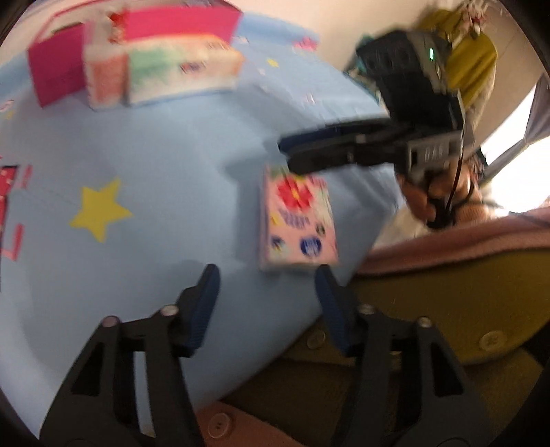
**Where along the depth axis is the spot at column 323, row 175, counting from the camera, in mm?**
208 millimetres

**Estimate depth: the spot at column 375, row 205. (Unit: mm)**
221 millimetres

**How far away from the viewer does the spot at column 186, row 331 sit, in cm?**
6.4 centimetres

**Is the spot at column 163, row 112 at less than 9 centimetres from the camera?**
nope

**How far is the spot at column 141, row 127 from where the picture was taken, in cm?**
15.6 centimetres

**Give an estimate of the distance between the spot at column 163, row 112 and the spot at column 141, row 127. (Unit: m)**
0.030 metres

